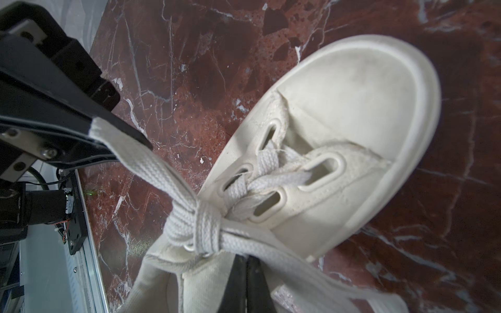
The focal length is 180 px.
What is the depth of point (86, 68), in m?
0.137
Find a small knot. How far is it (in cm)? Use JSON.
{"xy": [207, 214], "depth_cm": 8.5}
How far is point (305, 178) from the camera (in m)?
0.085
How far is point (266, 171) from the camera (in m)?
0.095
